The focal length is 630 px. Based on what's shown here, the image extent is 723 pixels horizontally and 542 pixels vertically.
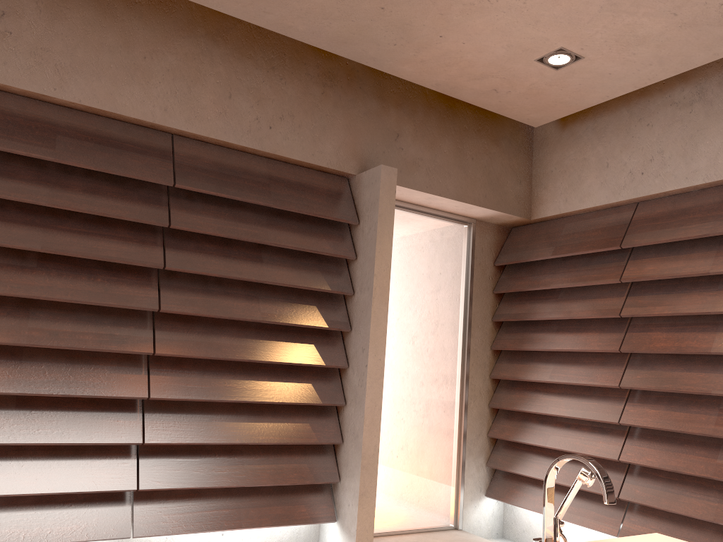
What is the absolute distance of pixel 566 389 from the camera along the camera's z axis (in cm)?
371

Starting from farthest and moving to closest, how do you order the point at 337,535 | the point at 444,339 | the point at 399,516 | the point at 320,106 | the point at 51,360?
the point at 444,339 → the point at 399,516 → the point at 320,106 → the point at 337,535 → the point at 51,360

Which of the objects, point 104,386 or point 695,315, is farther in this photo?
point 695,315

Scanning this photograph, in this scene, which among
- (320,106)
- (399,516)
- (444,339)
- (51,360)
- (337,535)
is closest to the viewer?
(51,360)

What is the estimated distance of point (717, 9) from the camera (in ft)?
8.36

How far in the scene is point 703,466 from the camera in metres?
2.91

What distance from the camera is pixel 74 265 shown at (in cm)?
265

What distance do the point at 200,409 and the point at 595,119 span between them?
2.82m

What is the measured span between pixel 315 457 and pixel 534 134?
2566 millimetres

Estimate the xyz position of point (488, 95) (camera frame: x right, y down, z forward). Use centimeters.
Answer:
(71, -97, 348)

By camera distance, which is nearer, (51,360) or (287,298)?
(51,360)

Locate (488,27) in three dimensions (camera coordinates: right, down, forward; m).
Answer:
(0.57, -1.09, 2.80)

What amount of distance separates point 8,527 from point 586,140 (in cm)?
357

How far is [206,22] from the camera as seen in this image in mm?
3057

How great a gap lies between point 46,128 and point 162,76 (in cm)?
58

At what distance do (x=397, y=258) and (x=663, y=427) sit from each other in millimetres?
1719

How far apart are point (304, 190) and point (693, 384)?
2133 millimetres

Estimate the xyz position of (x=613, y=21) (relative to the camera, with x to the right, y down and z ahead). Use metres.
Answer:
(1.08, -1.07, 2.68)

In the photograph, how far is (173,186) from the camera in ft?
9.64

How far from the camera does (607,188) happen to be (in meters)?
3.66

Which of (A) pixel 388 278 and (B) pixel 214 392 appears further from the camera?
(A) pixel 388 278

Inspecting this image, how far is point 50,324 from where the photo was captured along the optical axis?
8.36ft

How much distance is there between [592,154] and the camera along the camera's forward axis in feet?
12.4
